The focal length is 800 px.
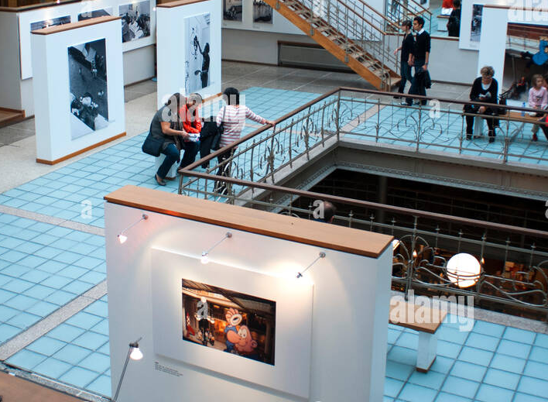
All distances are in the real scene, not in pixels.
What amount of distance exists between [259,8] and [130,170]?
916cm

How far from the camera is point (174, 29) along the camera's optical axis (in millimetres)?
15807

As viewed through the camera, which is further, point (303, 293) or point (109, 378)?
point (109, 378)

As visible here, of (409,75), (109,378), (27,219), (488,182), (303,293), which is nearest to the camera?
(303,293)

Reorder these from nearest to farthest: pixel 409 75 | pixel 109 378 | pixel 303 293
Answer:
pixel 303 293, pixel 109 378, pixel 409 75

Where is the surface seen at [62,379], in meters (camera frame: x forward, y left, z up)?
(7.60, 2.02, -1.70)

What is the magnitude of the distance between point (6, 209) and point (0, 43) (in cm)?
522

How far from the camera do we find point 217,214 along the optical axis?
6.08 metres

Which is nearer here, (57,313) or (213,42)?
(57,313)

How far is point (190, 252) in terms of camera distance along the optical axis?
6.15 meters

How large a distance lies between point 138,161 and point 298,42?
28.1ft

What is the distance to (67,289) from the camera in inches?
370

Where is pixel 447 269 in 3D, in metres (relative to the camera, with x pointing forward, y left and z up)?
(8.70, -1.83, -0.71)

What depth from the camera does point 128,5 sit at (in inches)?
728

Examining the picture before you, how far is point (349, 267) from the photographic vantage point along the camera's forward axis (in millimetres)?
5569

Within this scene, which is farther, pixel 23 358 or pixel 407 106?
pixel 407 106

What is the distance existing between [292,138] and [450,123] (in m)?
3.46

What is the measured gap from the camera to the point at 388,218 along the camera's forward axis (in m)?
16.0

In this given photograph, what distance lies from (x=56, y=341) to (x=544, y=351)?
4967 millimetres

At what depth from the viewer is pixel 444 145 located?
14.5 m

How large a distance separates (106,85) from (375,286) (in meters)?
10.1

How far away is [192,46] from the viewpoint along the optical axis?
54.2 ft

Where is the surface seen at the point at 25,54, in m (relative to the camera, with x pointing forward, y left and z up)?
(15.47, 4.98, 2.92)
